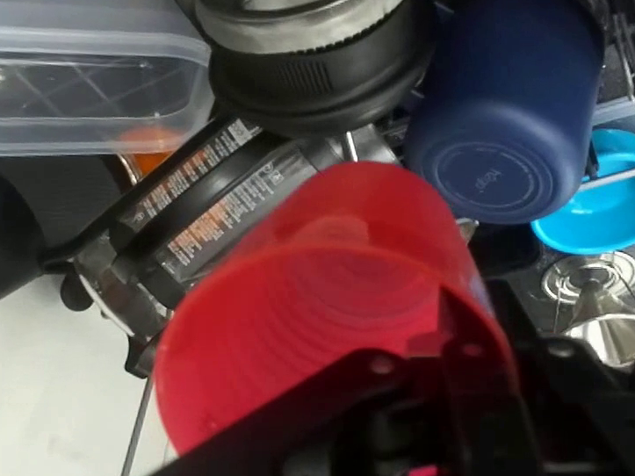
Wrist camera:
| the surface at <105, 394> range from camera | 685 mm. |
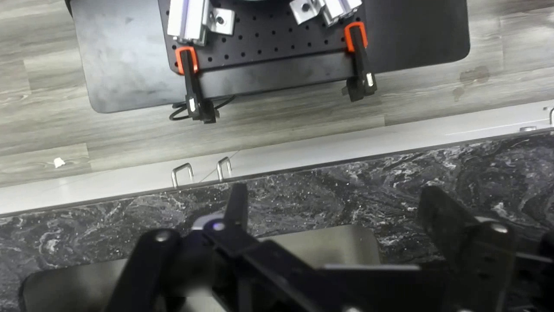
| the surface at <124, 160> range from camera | 1319 mm. |
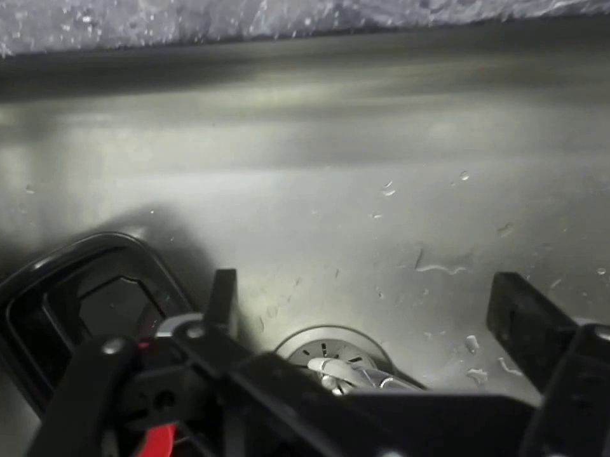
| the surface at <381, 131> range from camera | 341 mm. |
